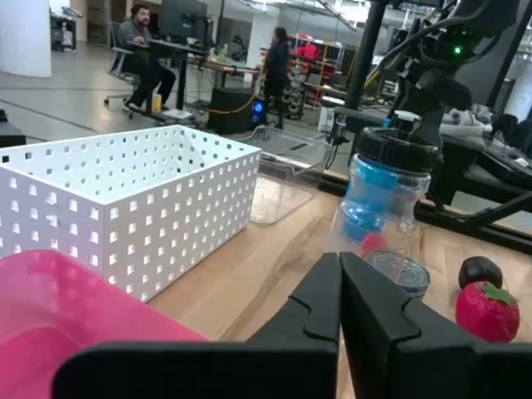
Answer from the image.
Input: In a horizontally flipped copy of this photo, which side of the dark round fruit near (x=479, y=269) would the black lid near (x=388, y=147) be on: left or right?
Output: right
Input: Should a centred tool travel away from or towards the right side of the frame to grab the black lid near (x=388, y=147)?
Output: towards
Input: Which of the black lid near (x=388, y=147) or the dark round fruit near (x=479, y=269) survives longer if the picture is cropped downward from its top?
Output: the dark round fruit
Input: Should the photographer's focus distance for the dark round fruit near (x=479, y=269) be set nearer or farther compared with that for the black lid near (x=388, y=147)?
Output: farther
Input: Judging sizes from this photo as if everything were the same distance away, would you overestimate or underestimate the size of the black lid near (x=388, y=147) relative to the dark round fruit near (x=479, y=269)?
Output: overestimate
